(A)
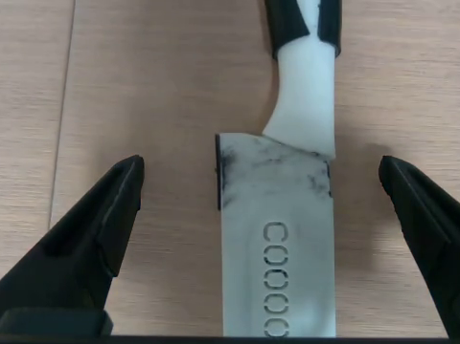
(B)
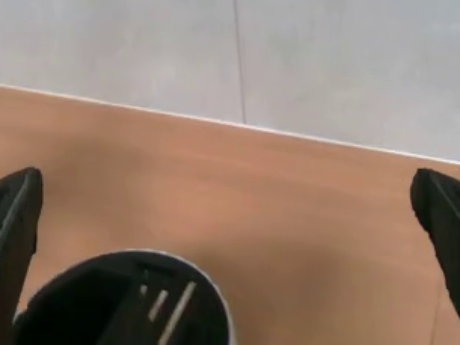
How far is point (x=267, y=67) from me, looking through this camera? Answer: 70.3 cm.
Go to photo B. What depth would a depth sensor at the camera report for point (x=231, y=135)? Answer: 77.4 cm.
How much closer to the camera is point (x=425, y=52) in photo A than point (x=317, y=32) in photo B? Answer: 48.9 cm.
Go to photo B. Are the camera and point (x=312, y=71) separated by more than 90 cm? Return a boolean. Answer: False
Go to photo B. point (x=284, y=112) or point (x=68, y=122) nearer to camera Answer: Point (x=284, y=112).
